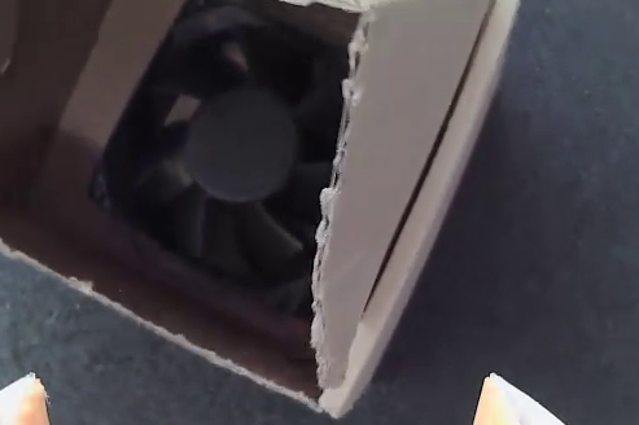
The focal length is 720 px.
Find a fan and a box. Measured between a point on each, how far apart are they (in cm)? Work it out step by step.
Fan: pixel (233, 167), depth ≈ 24.5 cm
Box: pixel (14, 64), depth ≈ 25.4 cm
Difference across the image ≈ 9.9 cm
Depth difference = 25.4 − 24.5 = 0.9 cm
Total distance = √(difference across the image² + depth difference²) = √(9.9² + 0.9²) = 9.9 cm
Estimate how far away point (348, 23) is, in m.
0.264
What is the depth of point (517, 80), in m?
0.252
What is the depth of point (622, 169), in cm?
24.1
